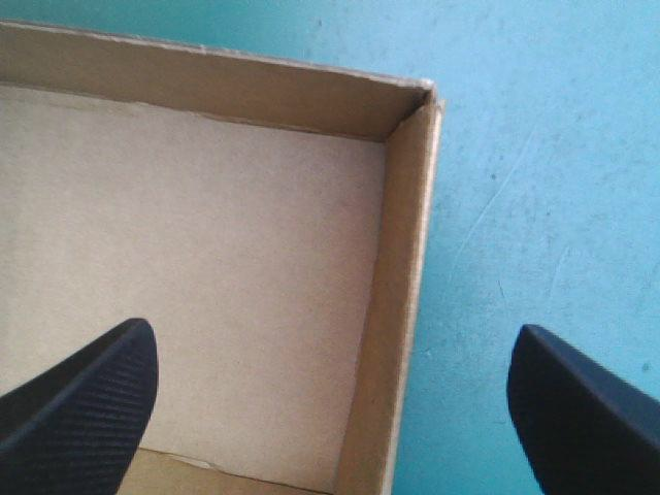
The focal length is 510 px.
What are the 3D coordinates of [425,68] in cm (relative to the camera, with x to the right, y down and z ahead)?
(4.7, -7.5, 24.7)

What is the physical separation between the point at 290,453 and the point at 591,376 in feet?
0.668

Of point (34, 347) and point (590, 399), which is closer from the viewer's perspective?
point (590, 399)

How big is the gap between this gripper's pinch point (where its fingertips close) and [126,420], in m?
0.047

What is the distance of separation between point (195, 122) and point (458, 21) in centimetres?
13.7

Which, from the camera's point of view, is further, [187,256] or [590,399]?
[187,256]

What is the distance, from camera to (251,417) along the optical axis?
0.868 ft

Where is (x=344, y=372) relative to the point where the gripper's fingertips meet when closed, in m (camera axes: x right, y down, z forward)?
(0.007, 0.044, 0.138)

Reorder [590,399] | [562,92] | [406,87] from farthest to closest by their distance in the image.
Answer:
[562,92] > [406,87] > [590,399]

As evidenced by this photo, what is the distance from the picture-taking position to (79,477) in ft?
0.292

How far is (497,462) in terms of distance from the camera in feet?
0.845

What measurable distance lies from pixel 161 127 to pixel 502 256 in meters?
0.182

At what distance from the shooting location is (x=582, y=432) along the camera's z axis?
0.302ft

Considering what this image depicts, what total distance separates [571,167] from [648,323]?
0.274 ft

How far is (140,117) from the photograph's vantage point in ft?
0.847

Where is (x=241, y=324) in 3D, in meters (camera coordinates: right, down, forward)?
(-0.045, 0.052, 0.263)

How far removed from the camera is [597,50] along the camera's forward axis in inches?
9.44

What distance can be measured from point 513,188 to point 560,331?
7.4 centimetres

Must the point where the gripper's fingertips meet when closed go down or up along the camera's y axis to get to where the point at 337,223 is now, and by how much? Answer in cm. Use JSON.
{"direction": "up", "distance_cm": 3.2}

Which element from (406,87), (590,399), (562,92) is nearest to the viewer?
(590,399)

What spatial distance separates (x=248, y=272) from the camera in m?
0.260

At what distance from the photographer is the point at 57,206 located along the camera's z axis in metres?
0.264

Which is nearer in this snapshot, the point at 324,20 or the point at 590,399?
the point at 590,399

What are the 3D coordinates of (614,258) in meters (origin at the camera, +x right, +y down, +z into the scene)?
(0.137, 0.017, 0.247)

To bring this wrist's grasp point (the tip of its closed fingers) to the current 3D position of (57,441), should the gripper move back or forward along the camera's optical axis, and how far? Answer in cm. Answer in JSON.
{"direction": "back", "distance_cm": 4.1}

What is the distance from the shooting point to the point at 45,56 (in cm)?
20.8
